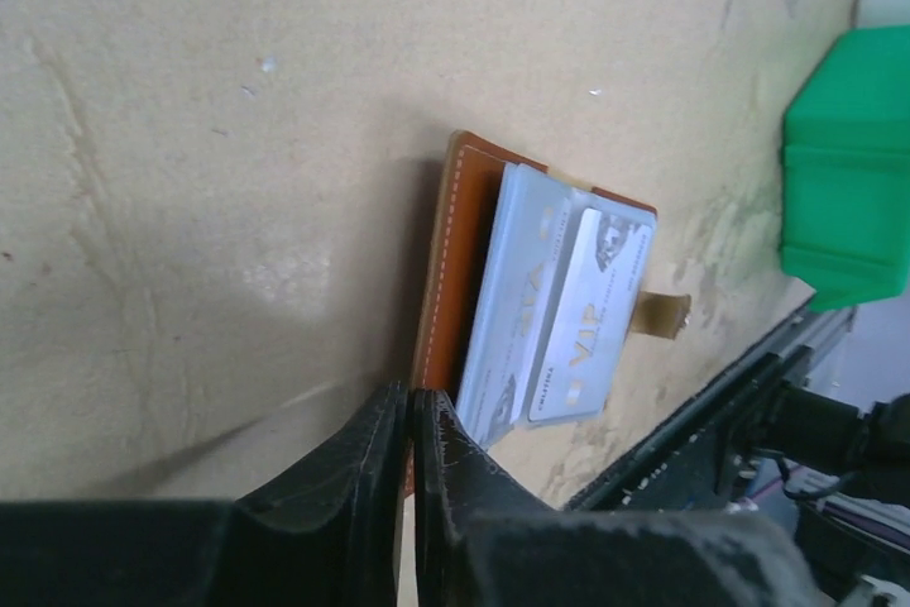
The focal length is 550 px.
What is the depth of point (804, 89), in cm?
35.4
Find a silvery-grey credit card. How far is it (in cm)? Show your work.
Pixel: (612, 237)
Edges: (562, 420), (621, 213)
Span in the image = √((621 − 562)² + (420 − 213)²) = 215 px
True span ≈ 8.8 cm
Distance from the camera = focal length × true span / span in the image = 550 × 8.8 / 215 = 22.5 cm
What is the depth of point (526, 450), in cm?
24.7
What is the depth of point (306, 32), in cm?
12.8
